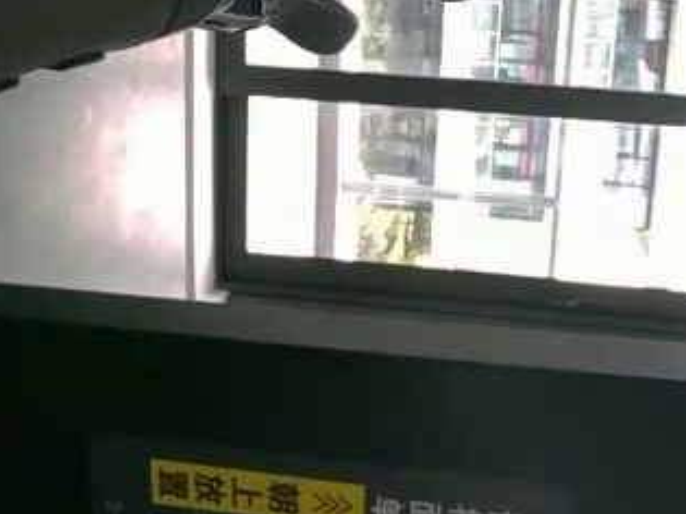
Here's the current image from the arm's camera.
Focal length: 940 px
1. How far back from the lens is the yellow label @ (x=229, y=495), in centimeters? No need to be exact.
37 centimeters
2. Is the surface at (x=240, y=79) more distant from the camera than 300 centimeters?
nope
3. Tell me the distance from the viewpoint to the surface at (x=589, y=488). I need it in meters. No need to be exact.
0.33 meters
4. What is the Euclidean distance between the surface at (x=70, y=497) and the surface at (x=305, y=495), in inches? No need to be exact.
4 inches
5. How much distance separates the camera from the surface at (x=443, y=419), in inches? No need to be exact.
13 inches
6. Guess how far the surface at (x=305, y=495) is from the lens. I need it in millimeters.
359 millimeters
